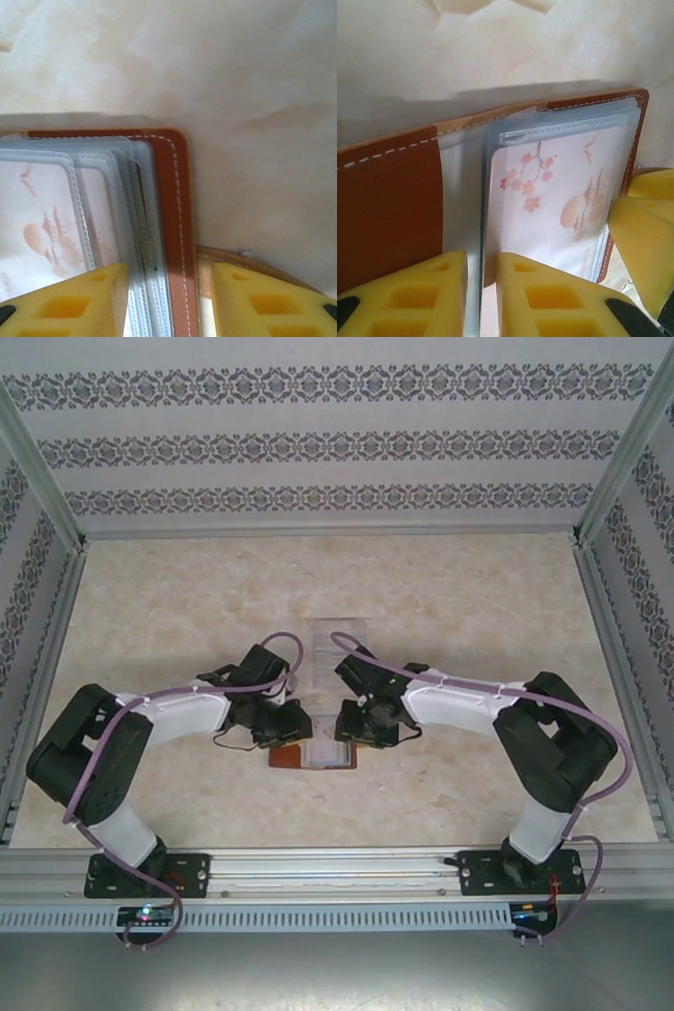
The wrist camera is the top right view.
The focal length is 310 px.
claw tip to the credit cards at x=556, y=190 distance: 1.3 inches.
